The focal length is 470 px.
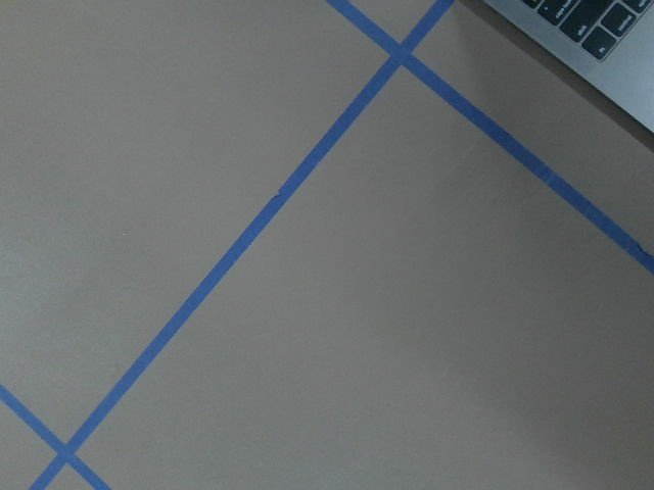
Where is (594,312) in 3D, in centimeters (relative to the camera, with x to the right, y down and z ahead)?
(18.6, 4.6, 33.0)

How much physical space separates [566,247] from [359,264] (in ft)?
0.476

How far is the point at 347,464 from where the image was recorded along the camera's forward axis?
1.165 feet

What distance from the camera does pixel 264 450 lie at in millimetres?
362

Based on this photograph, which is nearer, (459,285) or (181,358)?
(459,285)

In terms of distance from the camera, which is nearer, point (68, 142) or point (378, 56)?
point (378, 56)

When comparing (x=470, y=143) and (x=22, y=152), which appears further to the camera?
(x=22, y=152)

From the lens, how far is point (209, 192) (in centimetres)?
35.7

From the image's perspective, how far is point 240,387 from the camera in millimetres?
361

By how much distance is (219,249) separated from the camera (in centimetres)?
35.8

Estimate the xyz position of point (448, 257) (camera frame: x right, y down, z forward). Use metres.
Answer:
(0.087, 0.008, 0.340)

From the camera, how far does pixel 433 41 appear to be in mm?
334

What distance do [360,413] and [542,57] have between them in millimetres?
285

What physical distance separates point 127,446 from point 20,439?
0.302 ft

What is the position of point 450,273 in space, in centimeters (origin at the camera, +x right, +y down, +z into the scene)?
(8.8, 1.9, 34.0)

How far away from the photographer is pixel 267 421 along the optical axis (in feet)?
1.183

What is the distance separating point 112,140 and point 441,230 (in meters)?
0.257

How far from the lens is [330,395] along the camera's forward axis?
35.4 centimetres

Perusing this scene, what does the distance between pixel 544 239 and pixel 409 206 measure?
96 millimetres

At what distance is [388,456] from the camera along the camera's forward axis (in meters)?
0.351

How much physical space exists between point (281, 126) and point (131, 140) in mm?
117
